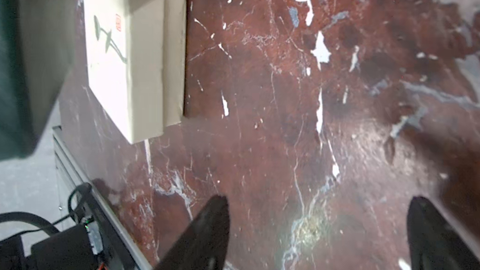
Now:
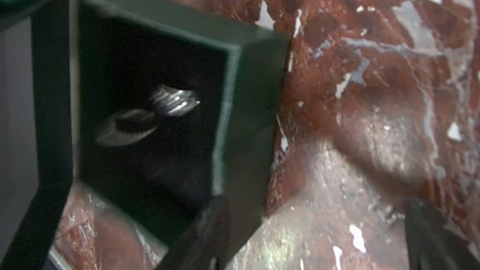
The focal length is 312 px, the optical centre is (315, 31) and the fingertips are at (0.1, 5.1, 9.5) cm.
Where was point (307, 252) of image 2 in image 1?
out of view
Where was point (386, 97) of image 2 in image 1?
[444, 146]
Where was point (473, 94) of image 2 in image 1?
out of view
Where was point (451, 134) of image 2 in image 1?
out of view
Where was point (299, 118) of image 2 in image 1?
[352, 149]
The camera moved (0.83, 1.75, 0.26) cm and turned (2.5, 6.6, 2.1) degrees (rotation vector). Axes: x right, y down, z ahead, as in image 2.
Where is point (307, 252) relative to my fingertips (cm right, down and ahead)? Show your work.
Match in image 1: out of view, so can't triangulate
Depth ≈ 12.4 cm
Right of the camera ≈ -0.3 cm
Down from the camera ≈ 8.2 cm
From the fingertips = (right, down, depth) - fingertips = (-0.3, 8.2, 12.4) - (0.1, 5.1, 9.5) = (-0.4, 3.1, 2.9) cm
If I closed now, would that point be between the fingertips? no
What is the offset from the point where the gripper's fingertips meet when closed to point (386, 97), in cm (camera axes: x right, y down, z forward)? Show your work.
Match in image 1: (444, 146)
Lens distortion: small
With the camera's turn undone = (444, 146) rotated by (-2.5, -6.6, -2.1) degrees = (410, 153)
Shift in y = 153 - 97 = 56 px
Pixels from centre = 153 - 31 = 122 px
Depth = (focal length · move down - pixels from centre · move ahead) / shift = (312 · 1.75 - 122 · 0.26) / 56 = (546 - 31.72) / 56 = 514.28 / 56 = 9.2 cm
Right of the camera = (x - centre x) · depth / focal length = (386 - 315) · 9.2 / 312 = 2.1 cm
Down from the camera = (y - centre y) · depth / focal length = (97 - 31) · 9.2 / 312 = 1.9 cm
From the fingertips = (right, down, depth) - fingertips = (2.1, 1.9, 9.2) - (0.1, 5.1, 9.5) = (2.0, -3.2, -0.3) cm
If I closed now, would that point be between the fingertips? no
